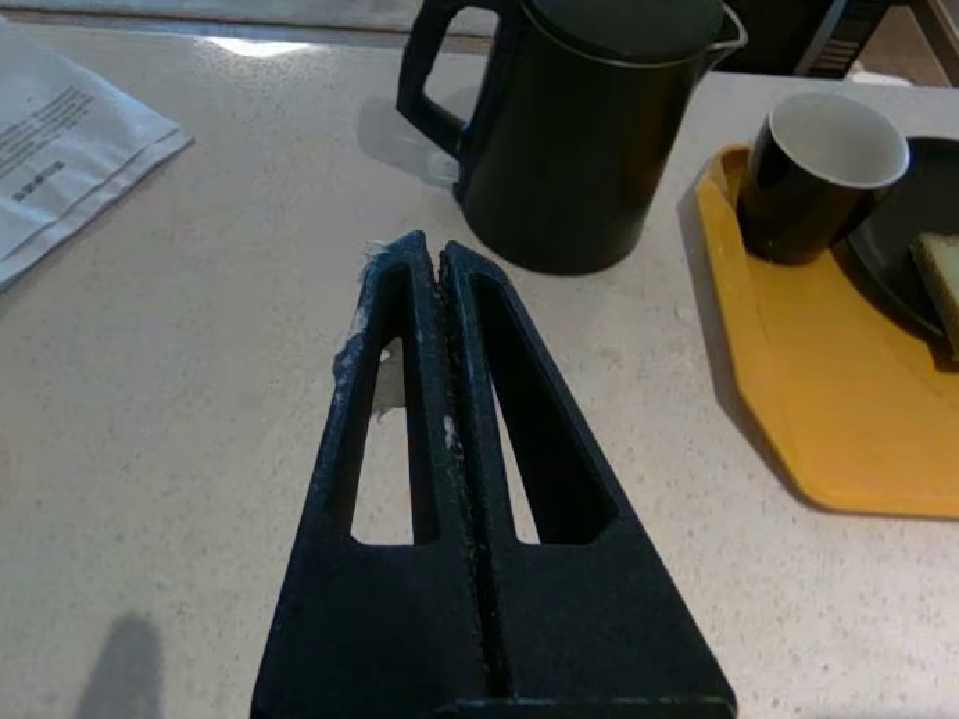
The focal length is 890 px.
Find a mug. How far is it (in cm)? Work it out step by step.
Pixel: (815, 174)
Edges: (760, 129), (859, 223)
Size in the image = sqrt((859 - 760)**2 + (223 - 129)**2) = 137 px
Real size ~ 9.3 cm
Depth = focal length * real size / size in the image = 890 * 9.3 / 137 = 60.4 cm
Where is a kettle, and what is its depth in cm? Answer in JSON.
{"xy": [580, 103], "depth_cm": 52.5}
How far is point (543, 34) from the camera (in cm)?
51.2
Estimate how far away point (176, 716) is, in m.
0.452
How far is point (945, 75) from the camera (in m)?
2.033
